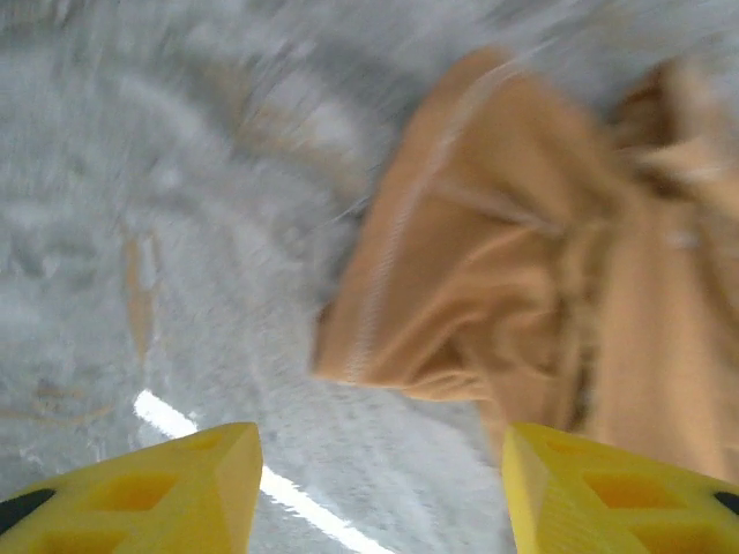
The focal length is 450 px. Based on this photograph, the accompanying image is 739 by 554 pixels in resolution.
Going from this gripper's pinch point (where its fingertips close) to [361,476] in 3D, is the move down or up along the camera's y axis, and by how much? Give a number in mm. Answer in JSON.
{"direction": "down", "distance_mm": 49}

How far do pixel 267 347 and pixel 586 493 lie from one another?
138 millimetres

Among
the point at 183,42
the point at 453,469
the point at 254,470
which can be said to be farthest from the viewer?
the point at 453,469

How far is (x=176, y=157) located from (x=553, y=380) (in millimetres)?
168

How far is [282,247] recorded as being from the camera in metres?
0.177

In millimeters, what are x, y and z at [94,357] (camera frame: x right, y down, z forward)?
(-109, 31, 175)

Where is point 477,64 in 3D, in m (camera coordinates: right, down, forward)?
(0.039, -0.082, 0.173)

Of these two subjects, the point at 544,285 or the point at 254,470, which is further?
the point at 544,285

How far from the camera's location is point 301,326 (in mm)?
181

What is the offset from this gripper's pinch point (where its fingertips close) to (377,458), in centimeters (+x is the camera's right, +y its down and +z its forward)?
(-0.1, 4.1, 9.7)

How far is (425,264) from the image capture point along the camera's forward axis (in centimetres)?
17.6

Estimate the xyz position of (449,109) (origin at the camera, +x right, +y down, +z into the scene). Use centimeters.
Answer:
(2.9, -6.5, 17.4)

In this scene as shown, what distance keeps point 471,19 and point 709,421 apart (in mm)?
180

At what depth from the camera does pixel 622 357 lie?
0.166m

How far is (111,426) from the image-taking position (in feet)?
0.585

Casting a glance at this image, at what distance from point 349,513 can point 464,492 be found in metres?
0.050

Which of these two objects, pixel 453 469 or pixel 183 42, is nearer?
pixel 183 42

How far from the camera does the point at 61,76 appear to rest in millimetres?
162

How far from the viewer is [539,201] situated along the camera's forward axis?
174 mm

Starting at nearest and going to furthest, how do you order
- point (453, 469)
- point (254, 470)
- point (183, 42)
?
point (254, 470) < point (183, 42) < point (453, 469)

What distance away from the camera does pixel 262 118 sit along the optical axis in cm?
17.0

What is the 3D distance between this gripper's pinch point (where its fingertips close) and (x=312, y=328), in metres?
0.093

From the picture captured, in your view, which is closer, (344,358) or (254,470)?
(254,470)

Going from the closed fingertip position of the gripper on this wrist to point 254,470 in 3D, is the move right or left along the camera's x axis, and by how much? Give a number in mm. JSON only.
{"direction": "left", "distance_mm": 25}

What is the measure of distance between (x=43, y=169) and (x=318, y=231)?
10.3 centimetres

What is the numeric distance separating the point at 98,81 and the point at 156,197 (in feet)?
0.151

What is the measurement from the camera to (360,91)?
0.173 m
